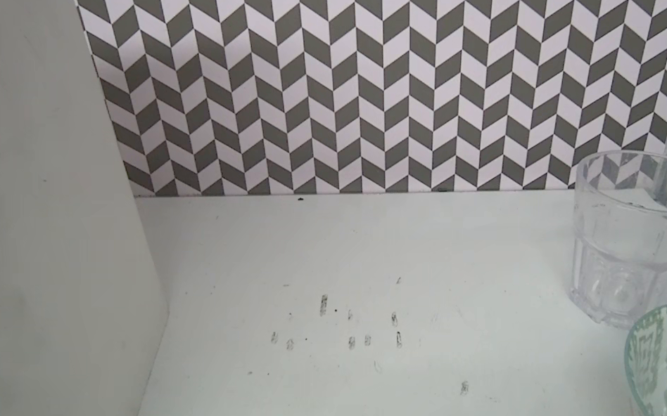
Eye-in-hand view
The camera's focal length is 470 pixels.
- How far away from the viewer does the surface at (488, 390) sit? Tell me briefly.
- From where the picture was taken, the surface at (488, 390) is about 27.0 cm away.
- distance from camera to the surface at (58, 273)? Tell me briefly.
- The estimated depth of the surface at (58, 273) from the camera is 19.3 cm.
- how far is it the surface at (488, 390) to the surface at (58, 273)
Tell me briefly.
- The distance from the surface at (488, 390) to the surface at (58, 273) is 22.6 cm.
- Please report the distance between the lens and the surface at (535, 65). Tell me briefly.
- The estimated depth of the surface at (535, 65) from the camera is 43.5 cm.
